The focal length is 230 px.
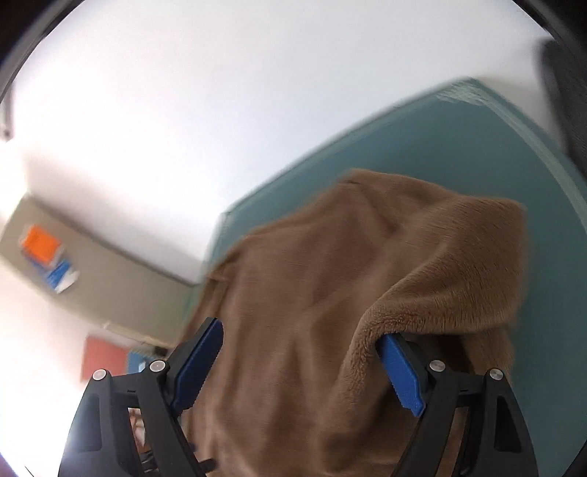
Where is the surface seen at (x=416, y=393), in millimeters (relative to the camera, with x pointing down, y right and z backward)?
(48, 42, -56)

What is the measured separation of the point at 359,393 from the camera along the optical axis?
0.10 meters

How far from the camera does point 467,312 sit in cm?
8.2

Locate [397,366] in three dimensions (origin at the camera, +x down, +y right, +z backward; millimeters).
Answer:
(47, 43, -77)

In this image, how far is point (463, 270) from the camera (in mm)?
90

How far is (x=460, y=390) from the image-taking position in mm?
51

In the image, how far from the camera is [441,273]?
9.4 centimetres

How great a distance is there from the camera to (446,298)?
87 mm

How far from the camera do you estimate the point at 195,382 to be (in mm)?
69

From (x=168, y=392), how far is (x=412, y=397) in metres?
0.08

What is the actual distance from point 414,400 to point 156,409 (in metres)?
0.08

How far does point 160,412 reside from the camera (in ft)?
0.14

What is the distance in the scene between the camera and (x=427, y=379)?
6.1 centimetres

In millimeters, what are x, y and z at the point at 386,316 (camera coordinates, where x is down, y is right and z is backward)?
(29, 41, -91)
